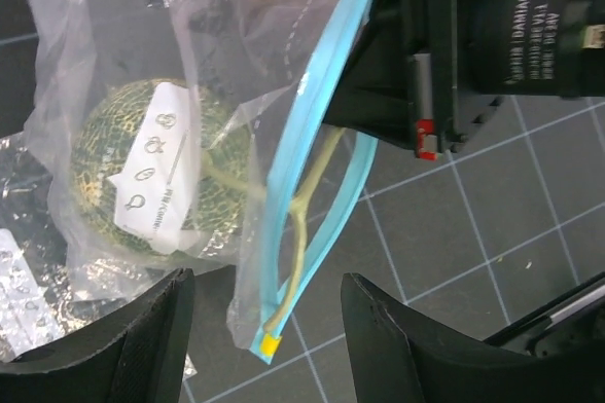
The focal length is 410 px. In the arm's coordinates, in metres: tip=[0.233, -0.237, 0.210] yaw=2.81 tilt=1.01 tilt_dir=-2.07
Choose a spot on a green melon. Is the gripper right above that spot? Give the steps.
Green melon: at (111, 178)
Where the gripper would land: (210, 278)
Gap right in the image ≈ -0.067 m
Gap up in the image ≈ 0.057 m
Image right, in the arm's axes = (cos(yaw), sin(yaw)) = (cos(2.81), sin(2.81)) = (-0.946, 0.326)
Image up, in the arm's axes = (-sin(yaw), cos(yaw)) = (-0.326, -0.946)
Move = gap right * image right + gap up * image up = -0.067 * (-0.946, 0.326) + 0.057 * (-0.326, -0.946) = (0.045, -0.076) m
Target = tip + move = (0.233, -0.237) + (0.045, -0.076) = (0.278, -0.313) m
Distance to move = sqrt(0.045^2 + (-0.076)^2) = 0.088 m
Lined up (within 0.02 m)? 0.088 >= 0.02, so no
